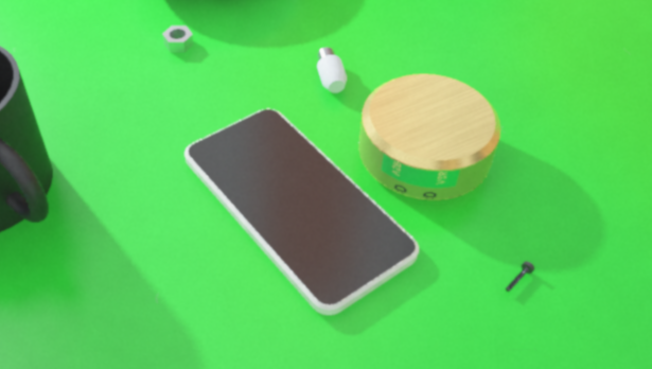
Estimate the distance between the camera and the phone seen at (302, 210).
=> The phone seen at (302, 210) sits 42.7 cm from the camera.
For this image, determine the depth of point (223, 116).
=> Point (223, 116) sits 48.9 cm from the camera.
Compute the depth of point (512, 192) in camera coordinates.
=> The range from the camera to point (512, 192) is 45.5 cm.
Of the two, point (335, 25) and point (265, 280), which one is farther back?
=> Of point (335, 25) and point (265, 280), the camera is farther from point (335, 25).
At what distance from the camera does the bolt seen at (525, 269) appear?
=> Relative to the camera, the bolt seen at (525, 269) sits at a depth of 41.1 cm.
